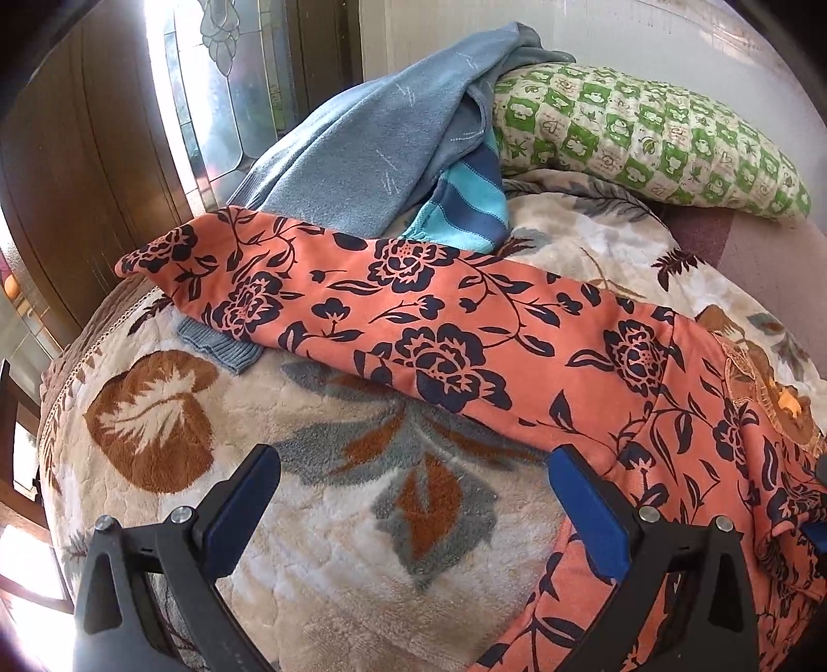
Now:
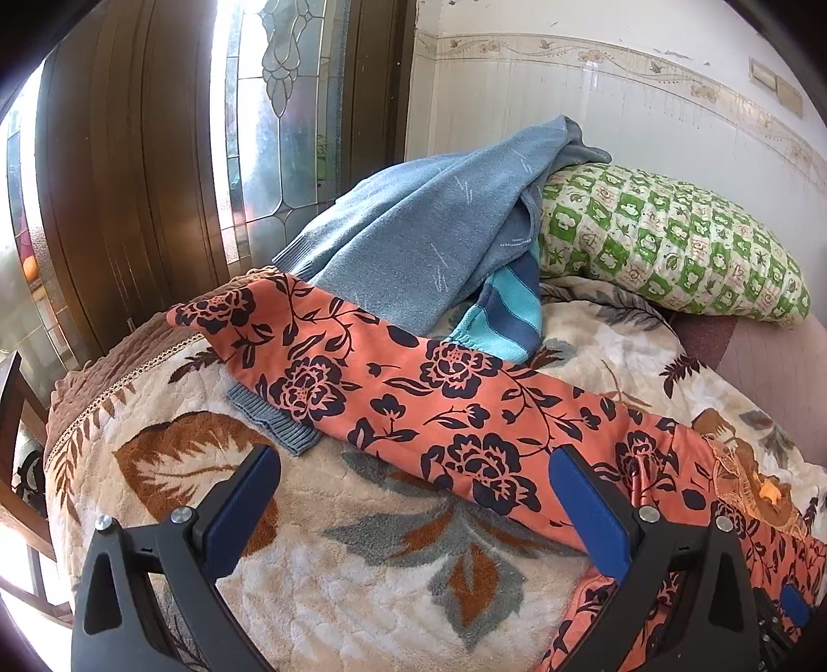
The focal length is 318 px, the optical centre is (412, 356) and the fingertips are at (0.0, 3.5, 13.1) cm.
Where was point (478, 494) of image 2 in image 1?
[423, 388]
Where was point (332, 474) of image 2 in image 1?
[269, 387]
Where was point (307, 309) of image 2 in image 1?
[252, 234]
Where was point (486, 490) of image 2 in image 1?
[433, 383]
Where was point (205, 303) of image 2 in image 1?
[147, 246]
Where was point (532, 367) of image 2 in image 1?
[497, 256]
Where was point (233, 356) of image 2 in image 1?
[178, 291]
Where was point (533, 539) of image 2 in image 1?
[506, 446]
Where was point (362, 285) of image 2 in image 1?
[307, 201]
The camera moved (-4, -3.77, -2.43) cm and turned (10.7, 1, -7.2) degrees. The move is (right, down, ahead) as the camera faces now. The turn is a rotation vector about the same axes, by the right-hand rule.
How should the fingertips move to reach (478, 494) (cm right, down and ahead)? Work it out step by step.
Same point in image 1: (423, 388)
Lens distortion: too large to triangulate
Depth by eye: about 17.2 cm
Right of the camera: about 3.9 cm
Down from the camera: about 8.1 cm
From the fingertips = (right, down, depth) - fingertips = (3.9, 8.1, 17.2) - (0.0, 3.5, 13.1) = (3.9, 4.6, 4.1) cm
Would closing now pinch that exact spot? no
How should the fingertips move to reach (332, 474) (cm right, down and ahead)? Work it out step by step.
Same point in image 1: (269, 387)
Lens distortion: small
Without the rotation = (269, 387) rotated by (-10.7, -1, 7.2) degrees = (251, 430)
Disparity in x = 251 - 332 = -81 px
Pixels from centre = 251 - 412 = -161 px
Depth = (focal length * move right - pixels from centre * move ahead) / disparity = (318 * (-4) - (-161) * (-2.43)) / (-81) = (-1272 - 391.23) / (-81) = -1663.23 / (-81) = 20.5 cm
Right of the camera: about -5.6 cm
Down from the camera: about 8.2 cm
From the fingertips = (right, down, depth) - fingertips = (-5.6, 8.2, 20.5) - (0.0, 3.5, 13.1) = (-5.6, 4.7, 7.4) cm
Would closing now pinch that exact spot? no
